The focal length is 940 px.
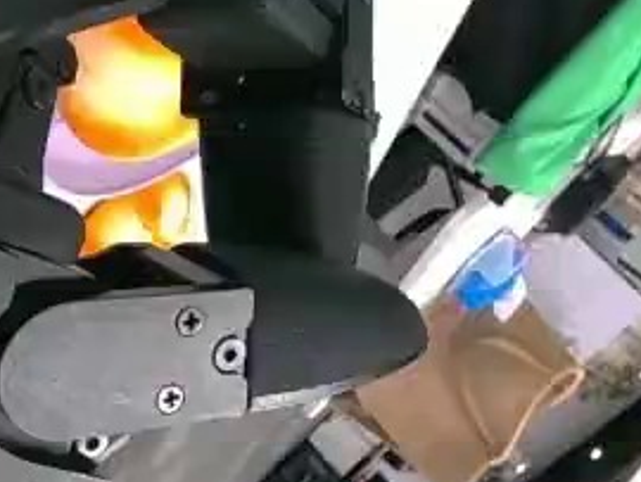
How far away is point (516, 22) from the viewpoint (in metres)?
0.897

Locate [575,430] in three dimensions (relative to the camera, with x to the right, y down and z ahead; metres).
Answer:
(1.617, 1.217, 6.163)

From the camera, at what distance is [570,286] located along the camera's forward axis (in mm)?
6285

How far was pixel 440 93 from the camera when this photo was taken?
3.267 ft

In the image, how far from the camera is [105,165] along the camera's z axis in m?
0.410

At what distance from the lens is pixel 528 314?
4.868 feet

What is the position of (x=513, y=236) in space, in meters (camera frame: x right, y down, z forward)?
(0.277, -0.008, 1.386)

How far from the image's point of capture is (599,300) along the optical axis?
20.555ft

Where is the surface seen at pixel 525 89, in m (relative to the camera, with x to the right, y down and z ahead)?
(0.198, -0.149, 0.927)

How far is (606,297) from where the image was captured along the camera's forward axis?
626.7cm

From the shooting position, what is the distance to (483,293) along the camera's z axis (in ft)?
4.619

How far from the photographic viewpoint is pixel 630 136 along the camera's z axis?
164.4 cm
